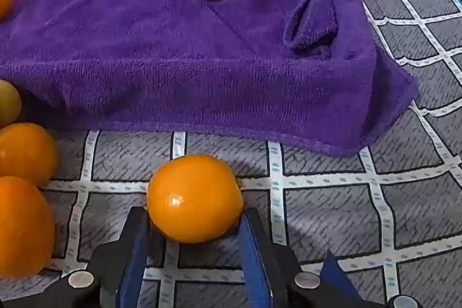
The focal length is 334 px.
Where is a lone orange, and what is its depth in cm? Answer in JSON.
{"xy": [195, 199], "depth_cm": 10.4}
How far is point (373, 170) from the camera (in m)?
0.127
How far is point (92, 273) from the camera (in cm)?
7.8
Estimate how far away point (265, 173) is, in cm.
13.4
